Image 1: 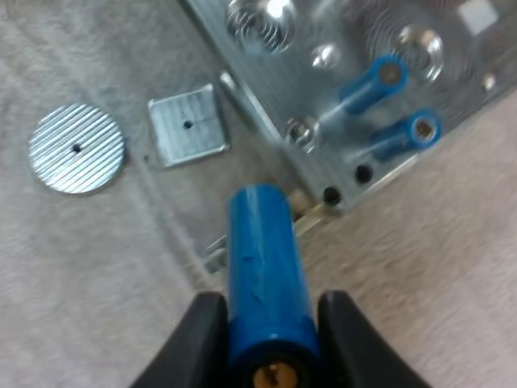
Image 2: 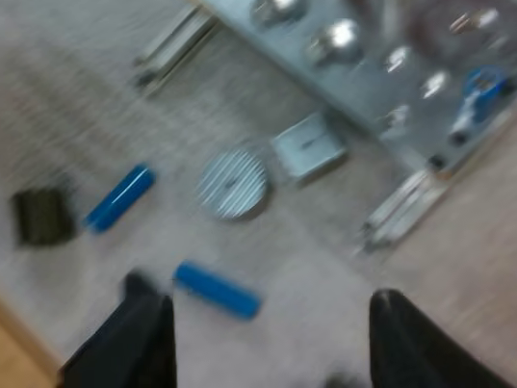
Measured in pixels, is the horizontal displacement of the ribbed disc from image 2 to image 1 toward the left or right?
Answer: left
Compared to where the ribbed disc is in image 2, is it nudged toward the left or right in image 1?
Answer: left
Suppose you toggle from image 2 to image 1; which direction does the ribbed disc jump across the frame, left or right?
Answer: left
